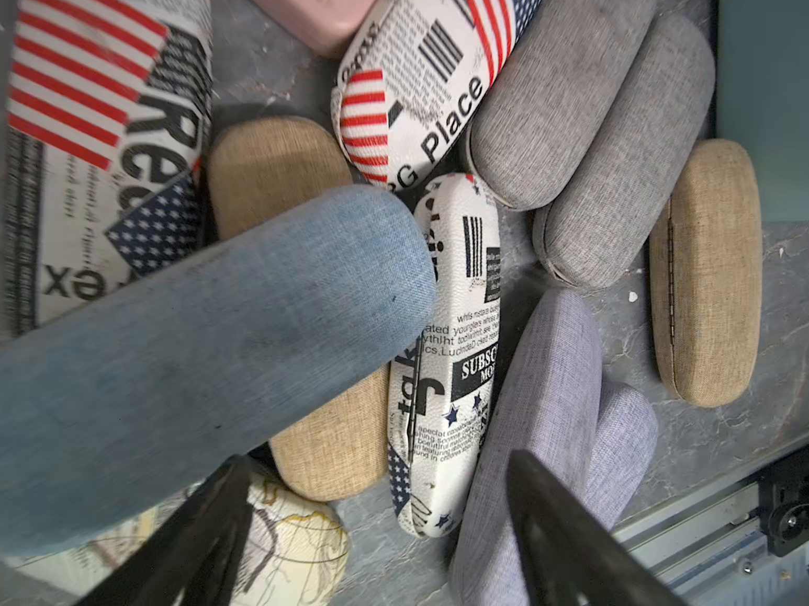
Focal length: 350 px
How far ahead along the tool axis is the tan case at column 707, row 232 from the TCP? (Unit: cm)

13.4 centimeters

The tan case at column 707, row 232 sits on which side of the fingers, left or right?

Right

